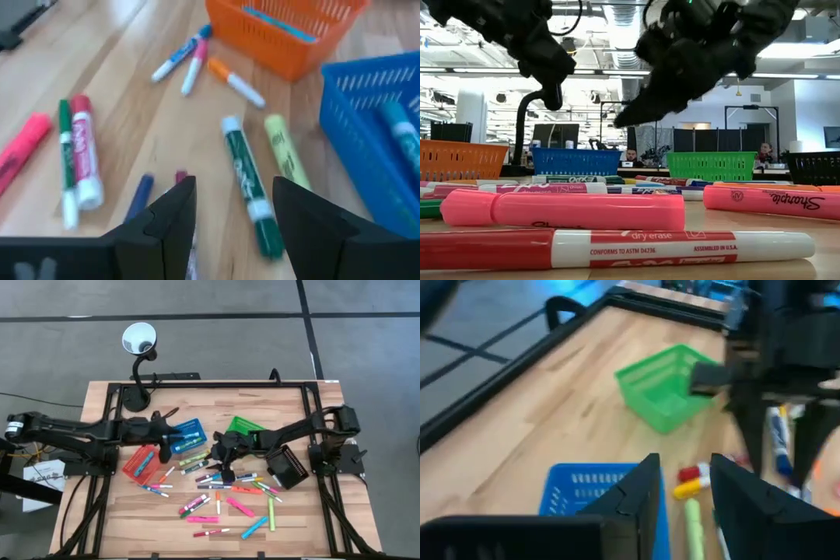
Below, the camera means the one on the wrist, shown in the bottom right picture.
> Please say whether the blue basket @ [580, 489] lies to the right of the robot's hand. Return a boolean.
false
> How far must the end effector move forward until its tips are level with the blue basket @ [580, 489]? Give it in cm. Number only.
14.0
